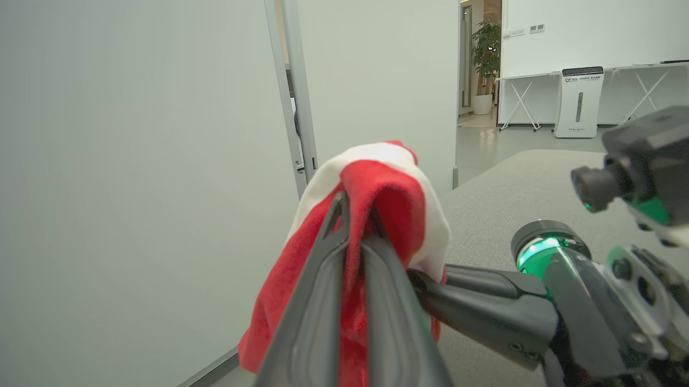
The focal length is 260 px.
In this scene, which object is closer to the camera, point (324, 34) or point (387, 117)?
point (324, 34)

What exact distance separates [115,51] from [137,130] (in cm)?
13.4

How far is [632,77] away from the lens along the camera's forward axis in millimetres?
2487

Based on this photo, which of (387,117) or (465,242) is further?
(387,117)

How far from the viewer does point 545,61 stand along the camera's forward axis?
9.868 feet

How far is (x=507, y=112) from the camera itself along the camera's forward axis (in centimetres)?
356.7

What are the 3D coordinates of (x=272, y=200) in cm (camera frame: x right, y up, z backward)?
(-19.0, -3.8, -68.7)

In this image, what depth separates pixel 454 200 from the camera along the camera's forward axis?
0.695 meters

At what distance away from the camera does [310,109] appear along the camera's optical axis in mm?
727

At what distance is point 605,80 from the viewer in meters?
2.648

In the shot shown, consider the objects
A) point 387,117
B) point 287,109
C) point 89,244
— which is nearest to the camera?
point 89,244

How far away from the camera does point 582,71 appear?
2460 mm

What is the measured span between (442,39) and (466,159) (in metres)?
1.623

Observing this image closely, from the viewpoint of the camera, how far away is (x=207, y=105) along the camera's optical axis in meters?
0.544

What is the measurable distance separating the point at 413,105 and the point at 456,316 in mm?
1054

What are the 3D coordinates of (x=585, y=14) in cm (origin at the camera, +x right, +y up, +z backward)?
(253.1, 181.0, -261.1)

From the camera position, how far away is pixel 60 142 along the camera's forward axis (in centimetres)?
39.4

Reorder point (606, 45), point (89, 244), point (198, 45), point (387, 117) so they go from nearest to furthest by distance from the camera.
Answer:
point (89, 244)
point (198, 45)
point (387, 117)
point (606, 45)

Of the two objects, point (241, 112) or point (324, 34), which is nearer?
point (241, 112)

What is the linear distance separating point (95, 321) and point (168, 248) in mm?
171

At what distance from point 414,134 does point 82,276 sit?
42.32 inches

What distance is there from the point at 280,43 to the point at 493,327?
706 mm

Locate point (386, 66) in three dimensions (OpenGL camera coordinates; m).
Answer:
(0.145, 0.416, -0.914)
